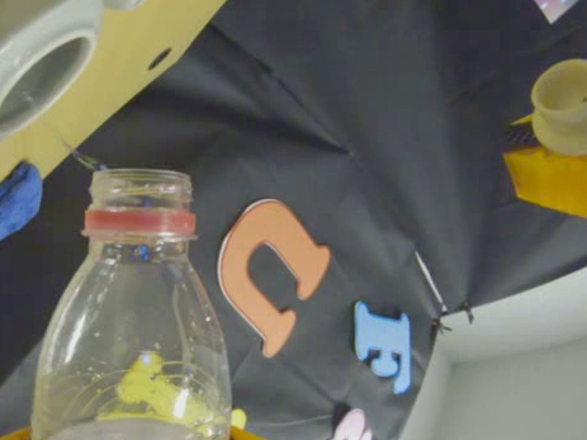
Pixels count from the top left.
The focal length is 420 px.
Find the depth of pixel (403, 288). 144.6cm
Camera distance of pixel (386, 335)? 130.3cm
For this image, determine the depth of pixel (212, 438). 9.4cm
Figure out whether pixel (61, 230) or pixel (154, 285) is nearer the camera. pixel (154, 285)
